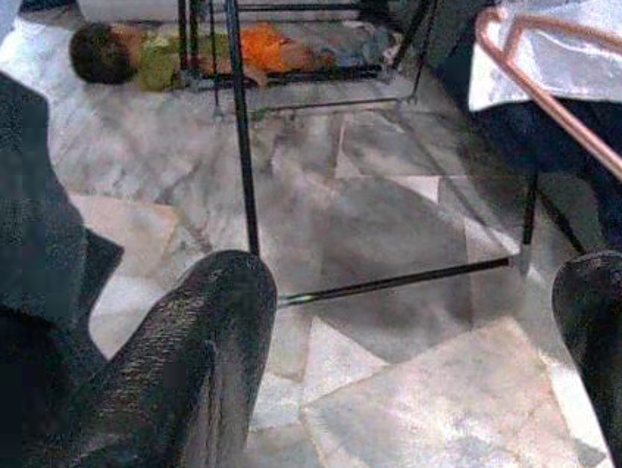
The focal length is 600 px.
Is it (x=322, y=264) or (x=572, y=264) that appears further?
(x=322, y=264)

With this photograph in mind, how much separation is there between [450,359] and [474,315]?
115 mm

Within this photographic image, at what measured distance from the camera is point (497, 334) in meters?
1.029

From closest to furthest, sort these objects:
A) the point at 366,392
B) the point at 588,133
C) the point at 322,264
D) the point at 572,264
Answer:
the point at 572,264, the point at 588,133, the point at 366,392, the point at 322,264

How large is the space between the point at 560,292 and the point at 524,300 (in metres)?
1.064

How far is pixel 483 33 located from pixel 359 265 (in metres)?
0.618

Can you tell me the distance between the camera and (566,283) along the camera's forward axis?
0.317 ft

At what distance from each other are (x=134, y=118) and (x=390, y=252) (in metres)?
0.663

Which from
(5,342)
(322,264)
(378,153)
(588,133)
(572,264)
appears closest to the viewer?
(572,264)

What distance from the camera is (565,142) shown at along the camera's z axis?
570 mm

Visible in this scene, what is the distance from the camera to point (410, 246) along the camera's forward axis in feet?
3.858

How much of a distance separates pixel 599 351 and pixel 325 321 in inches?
37.29

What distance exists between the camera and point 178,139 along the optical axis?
1.355 meters

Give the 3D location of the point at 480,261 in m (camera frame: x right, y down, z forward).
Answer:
(0.336, 0.054, 1.161)

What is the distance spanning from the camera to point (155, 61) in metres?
1.455

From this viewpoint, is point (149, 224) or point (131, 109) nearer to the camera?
point (149, 224)

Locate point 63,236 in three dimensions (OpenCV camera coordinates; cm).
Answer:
(-7.0, 0.1, 17.9)

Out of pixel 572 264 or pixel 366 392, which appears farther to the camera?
pixel 366 392

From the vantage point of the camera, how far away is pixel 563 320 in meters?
0.098

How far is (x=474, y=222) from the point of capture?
1240 millimetres

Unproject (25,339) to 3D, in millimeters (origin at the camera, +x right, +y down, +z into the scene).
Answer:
(-70, 26, 156)

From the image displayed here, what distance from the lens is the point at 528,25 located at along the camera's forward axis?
52.3 cm

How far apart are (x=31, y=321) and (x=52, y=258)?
0.065ft
